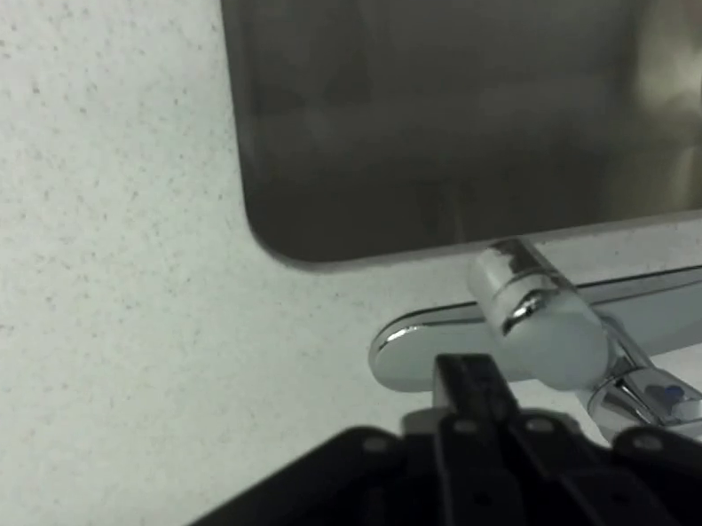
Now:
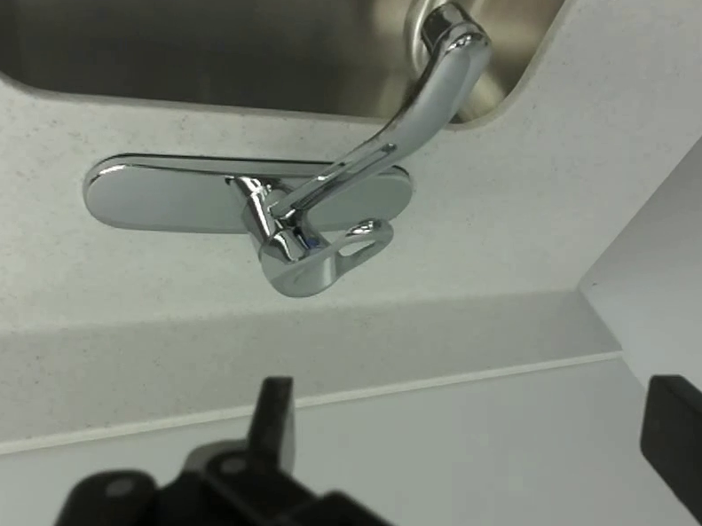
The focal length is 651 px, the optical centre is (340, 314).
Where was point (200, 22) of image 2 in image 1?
[462, 143]
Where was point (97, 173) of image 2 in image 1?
[384, 340]
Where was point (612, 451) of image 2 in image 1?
out of view
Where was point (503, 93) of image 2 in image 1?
out of view
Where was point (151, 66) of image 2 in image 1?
[423, 206]
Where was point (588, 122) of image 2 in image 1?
out of view
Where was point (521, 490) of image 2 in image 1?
out of view
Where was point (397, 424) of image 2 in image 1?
out of view
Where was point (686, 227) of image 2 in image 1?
out of view
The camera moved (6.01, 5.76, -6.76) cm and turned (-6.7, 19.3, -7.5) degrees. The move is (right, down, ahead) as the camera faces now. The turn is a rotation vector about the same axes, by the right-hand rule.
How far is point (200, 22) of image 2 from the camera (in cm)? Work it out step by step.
Same point in image 1: (462, 143)
Lens distortion: small
Corrected for the turn = (462, 143) rotated by (6.7, -19.3, 7.5) degrees = (268, 64)
Shift in x = 268 - 200 = 68 px
Pixels from centre = 268 - 340 = -72 px
Depth = (focal length · move right - pixels from centre · move ahead) / shift = (651 · 6.01 - (-72) · (-6.76)) / 68 = (3912.51 - 486.72) / 68 = 3425.79 / 68 = 50.4 cm
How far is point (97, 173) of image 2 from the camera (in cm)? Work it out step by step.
Same point in image 1: (384, 340)
Lens distortion: small
Corrected for the turn = (384, 340) rotated by (6.7, -19.3, 7.5) degrees = (162, 254)
Shift in y = 254 - 173 = 81 px
Pixels from centre = 254 - 314 = -60 px
Depth = (focal length · move down - pixels from centre · move ahead) / shift = (651 · 5.76 - (-60) · (-6.76)) / 81 = (3749.76 - 405.6) / 81 = 3344.16 / 81 = 41.3 cm
